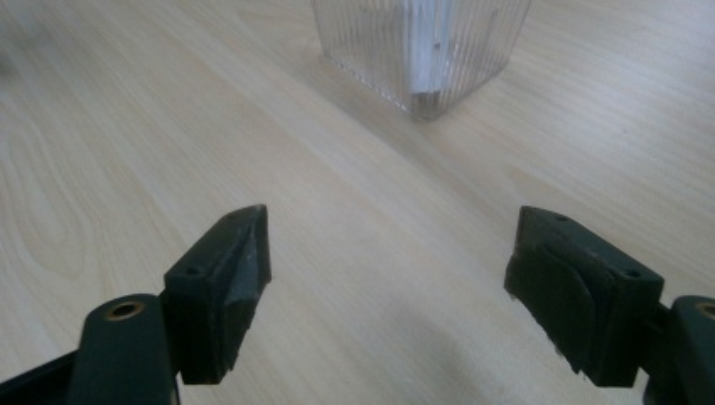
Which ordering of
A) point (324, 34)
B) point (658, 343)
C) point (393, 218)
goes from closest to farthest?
point (658, 343) < point (393, 218) < point (324, 34)

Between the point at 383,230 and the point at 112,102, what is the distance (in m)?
0.204

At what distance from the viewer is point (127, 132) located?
8.88 inches

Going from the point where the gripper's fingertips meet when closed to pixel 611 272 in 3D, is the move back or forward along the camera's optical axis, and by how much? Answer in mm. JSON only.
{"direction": "back", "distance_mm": 44}

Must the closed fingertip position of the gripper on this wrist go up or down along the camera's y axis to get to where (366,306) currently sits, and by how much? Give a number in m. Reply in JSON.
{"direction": "down", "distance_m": 0.038}

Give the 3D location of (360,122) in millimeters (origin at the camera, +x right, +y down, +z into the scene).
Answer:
(2, -47, 216)

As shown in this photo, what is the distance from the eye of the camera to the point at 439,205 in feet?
0.599

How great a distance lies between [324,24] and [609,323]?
0.217 meters

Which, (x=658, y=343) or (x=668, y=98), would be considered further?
(x=668, y=98)

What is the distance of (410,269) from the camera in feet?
0.545

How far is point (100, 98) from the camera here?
0.245m

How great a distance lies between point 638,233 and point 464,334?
3.79 inches

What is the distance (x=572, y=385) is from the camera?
5.40 inches

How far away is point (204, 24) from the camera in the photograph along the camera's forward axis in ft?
0.930

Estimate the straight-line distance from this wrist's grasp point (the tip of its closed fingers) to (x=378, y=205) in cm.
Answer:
7.3

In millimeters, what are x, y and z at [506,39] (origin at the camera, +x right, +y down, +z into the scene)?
(86, -93, 209)

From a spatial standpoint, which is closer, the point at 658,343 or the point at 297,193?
the point at 658,343

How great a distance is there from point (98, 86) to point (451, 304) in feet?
0.881

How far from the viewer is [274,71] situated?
24.6cm

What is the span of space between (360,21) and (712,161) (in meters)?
0.195

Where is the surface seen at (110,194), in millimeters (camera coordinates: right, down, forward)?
(-136, -4, 201)

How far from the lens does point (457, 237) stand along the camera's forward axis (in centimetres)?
17.3

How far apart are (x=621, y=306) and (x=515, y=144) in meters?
0.148

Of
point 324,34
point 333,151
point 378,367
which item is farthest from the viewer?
point 324,34

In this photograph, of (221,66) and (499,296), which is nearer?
(499,296)

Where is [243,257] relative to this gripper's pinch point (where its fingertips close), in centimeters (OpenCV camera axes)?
(-3.4, 0.6, -3.1)

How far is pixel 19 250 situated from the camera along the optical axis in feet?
0.610
